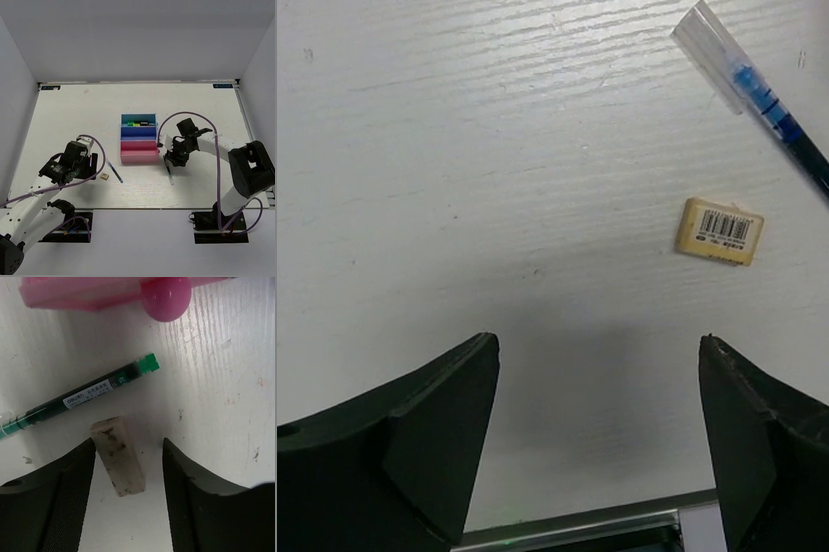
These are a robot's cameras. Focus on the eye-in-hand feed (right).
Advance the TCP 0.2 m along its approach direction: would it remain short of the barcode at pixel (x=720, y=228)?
no
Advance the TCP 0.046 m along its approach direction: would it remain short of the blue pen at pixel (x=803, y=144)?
yes
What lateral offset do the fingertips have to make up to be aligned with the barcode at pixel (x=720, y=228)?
5.0 cm to the right
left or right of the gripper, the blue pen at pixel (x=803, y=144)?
right
